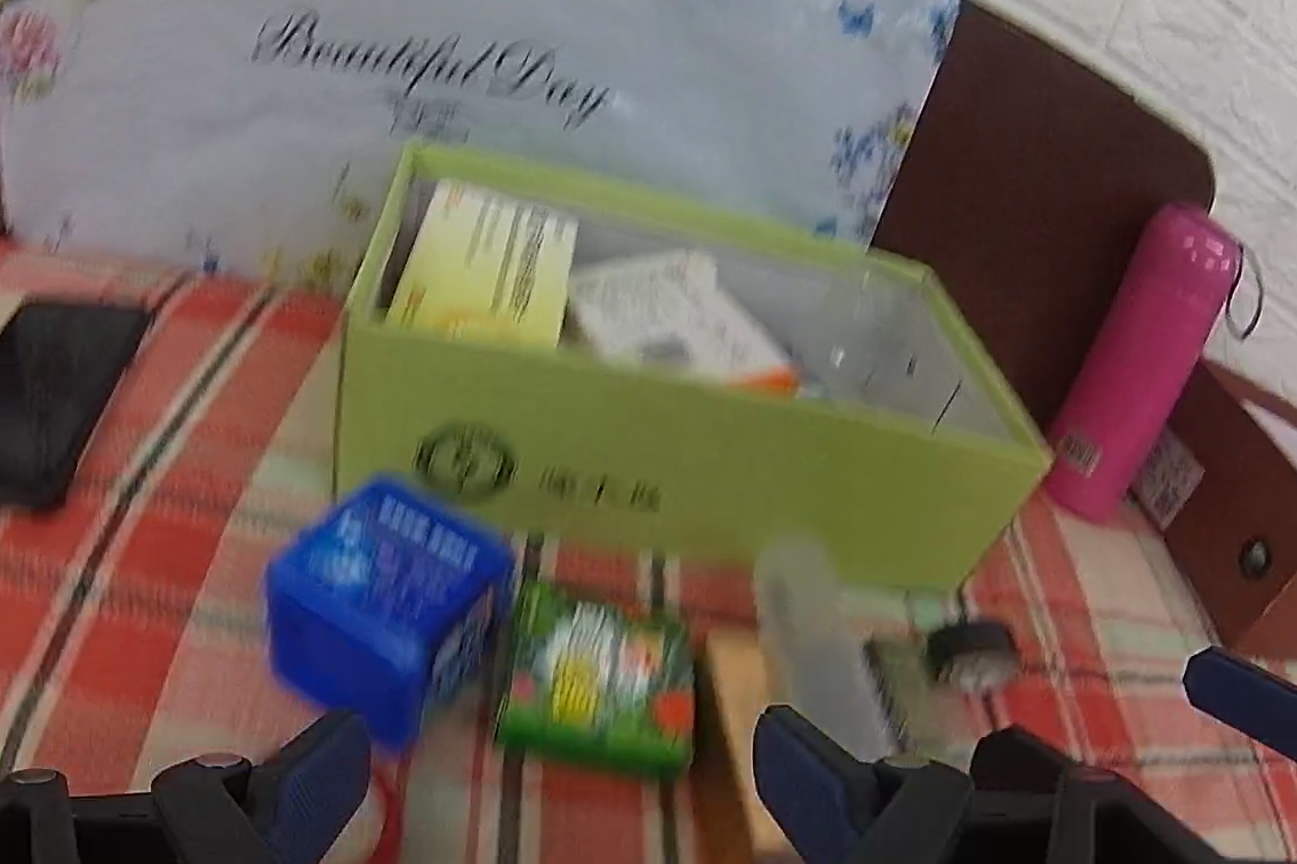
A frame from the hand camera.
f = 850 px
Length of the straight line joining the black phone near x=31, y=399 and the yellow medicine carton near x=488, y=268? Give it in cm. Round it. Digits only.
20
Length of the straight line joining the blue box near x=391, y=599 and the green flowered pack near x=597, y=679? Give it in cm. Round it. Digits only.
8
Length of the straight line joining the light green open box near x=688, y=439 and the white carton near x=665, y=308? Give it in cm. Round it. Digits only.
9
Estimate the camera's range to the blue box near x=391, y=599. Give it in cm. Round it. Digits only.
22
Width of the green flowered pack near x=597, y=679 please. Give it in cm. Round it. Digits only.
6
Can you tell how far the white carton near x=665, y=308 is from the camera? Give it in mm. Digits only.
352
